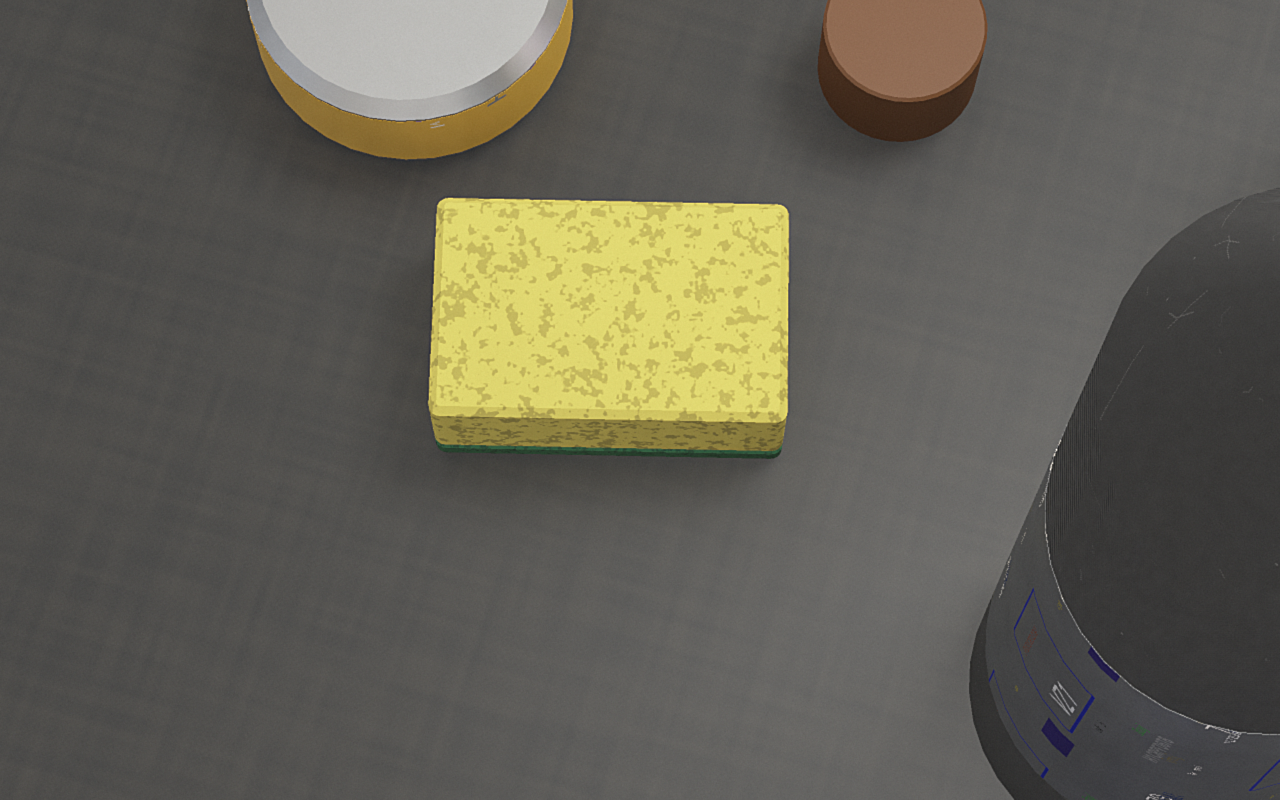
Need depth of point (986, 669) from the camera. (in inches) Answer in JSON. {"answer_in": 29.8}
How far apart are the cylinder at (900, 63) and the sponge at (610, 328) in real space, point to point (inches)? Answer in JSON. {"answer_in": 4.2}
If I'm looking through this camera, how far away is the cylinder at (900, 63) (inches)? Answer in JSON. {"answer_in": 32.1}
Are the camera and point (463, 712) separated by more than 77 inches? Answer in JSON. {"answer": false}
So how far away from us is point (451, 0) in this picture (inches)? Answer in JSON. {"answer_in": 32.0}
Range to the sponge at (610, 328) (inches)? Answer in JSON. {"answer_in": 31.0}
